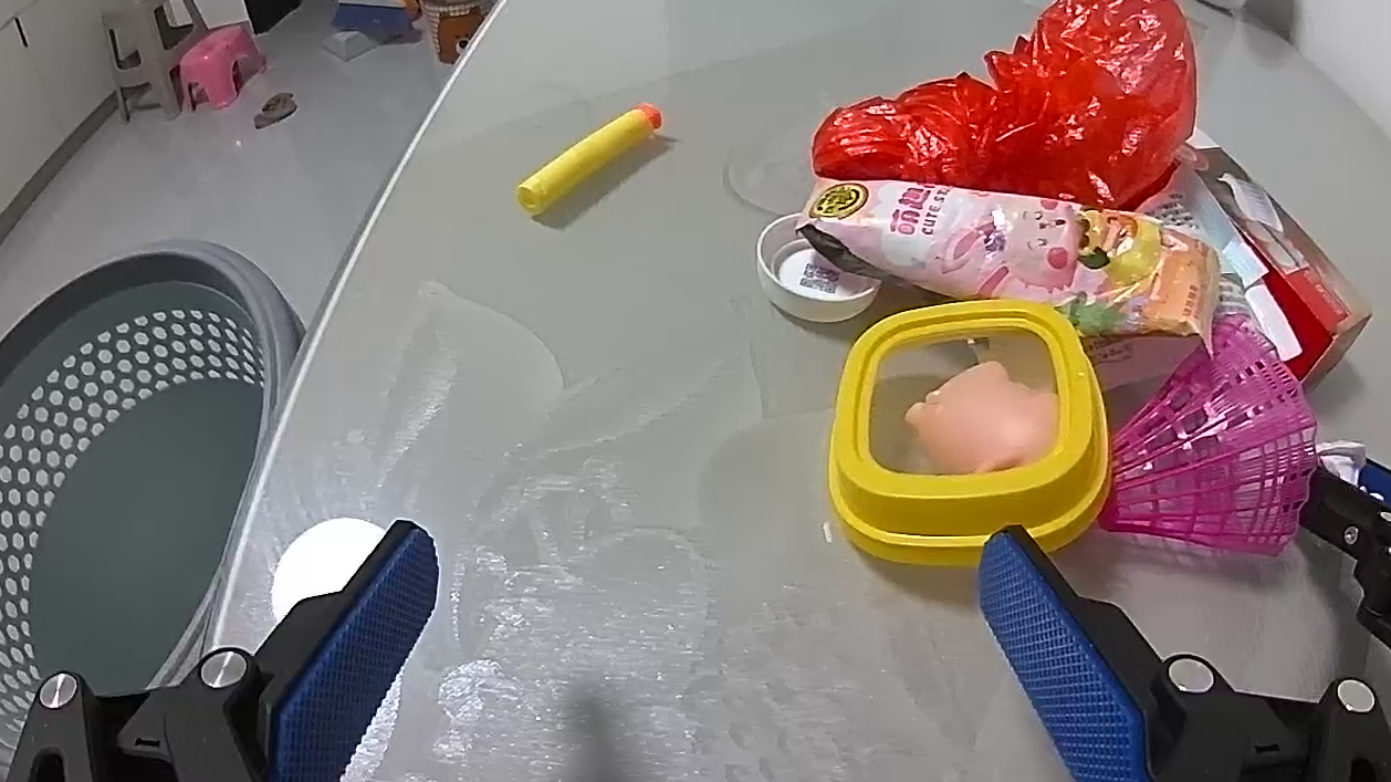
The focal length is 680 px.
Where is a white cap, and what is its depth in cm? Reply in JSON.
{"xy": [815, 285], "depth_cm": 21.2}
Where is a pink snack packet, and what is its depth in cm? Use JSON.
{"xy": [1008, 252], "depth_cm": 16.9}
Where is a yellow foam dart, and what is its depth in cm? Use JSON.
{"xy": [588, 164], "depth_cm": 24.1}
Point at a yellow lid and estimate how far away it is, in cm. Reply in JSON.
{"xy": [970, 440], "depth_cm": 14.4}
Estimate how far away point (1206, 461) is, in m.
0.13
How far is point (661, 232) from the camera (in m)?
0.23
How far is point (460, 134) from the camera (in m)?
0.27
